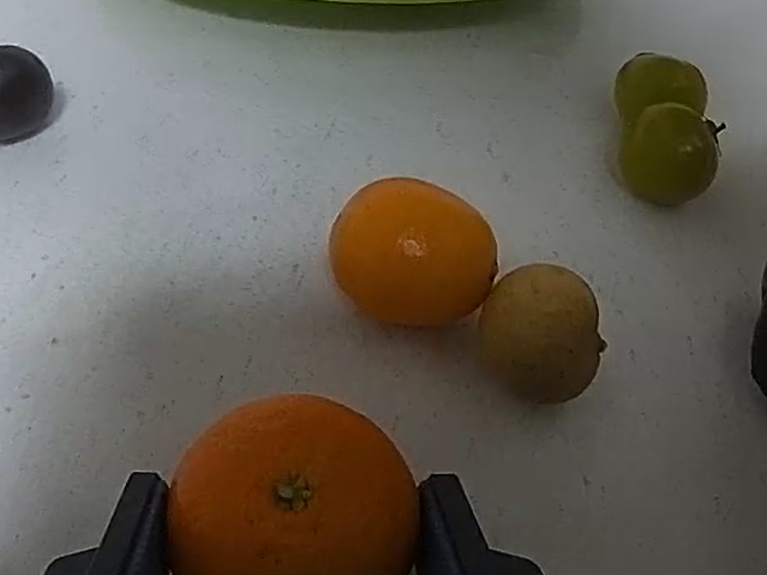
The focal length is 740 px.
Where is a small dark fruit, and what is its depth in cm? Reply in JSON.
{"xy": [10, 84], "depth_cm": 18.7}
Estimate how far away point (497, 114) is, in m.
0.210
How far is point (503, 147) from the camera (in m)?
0.200
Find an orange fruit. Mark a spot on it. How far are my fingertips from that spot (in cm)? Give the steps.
Where the fingertips would meet: pixel (290, 497), depth ≈ 13.1 cm
Orange fruit: pixel (289, 507), depth ≈ 9.6 cm
Forward = object depth - fingertip depth = 9.6 - 13.1 = -3.5 cm
Right of the fingertips ≈ 0.0 cm
Down from the fingertips ≈ -0.8 cm
Distance = √(forward² + right² + down²) = √((-3.5)² + 0.0² + (-0.8)²) = 3.6 cm
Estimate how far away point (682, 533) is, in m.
0.130
